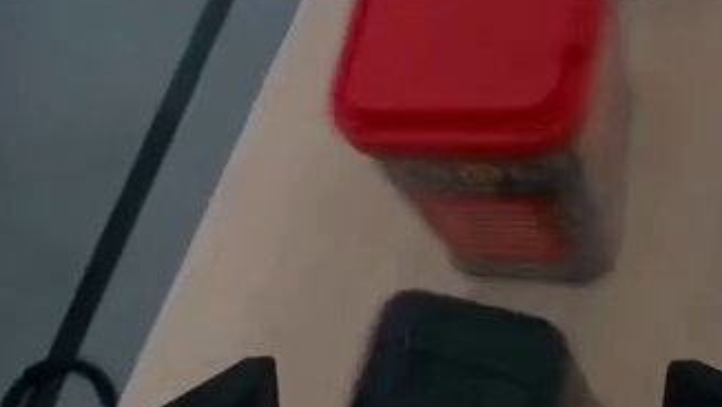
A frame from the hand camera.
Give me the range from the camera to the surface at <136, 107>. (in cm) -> Approximately 164.1cm
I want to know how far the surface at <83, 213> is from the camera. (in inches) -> Approximately 61.8in
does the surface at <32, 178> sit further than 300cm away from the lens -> No
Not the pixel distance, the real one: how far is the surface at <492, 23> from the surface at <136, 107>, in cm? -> Approximately 161.4cm
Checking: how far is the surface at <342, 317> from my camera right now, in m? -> Approximately 0.199m
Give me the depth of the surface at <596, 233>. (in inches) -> Approximately 6.1in
